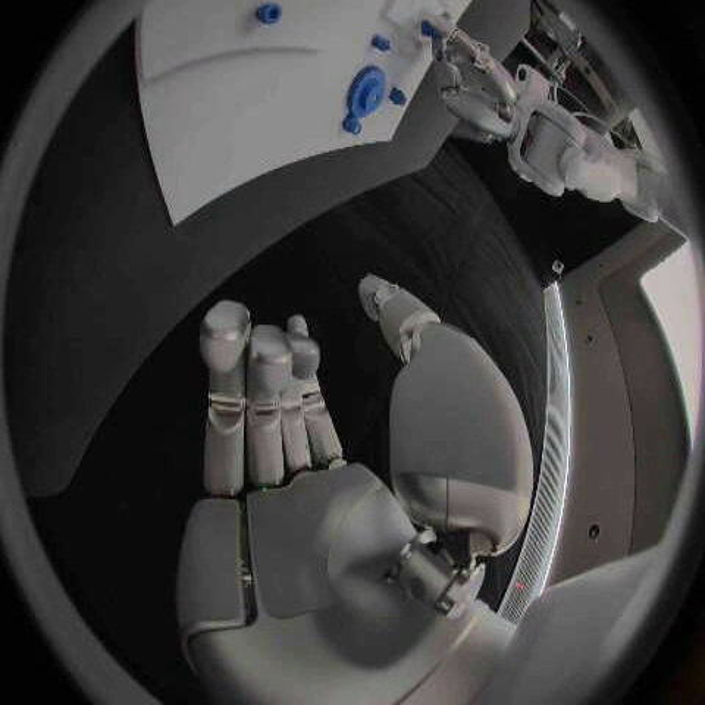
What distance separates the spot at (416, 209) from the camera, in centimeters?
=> 108.2 centimeters
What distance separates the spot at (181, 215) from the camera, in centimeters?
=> 12.9 centimeters
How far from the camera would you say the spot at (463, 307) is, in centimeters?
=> 108.9 centimeters
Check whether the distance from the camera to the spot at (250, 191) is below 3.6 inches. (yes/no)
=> No
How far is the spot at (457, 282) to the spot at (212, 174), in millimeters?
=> 1307 millimeters
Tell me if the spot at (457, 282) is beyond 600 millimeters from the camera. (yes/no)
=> Yes
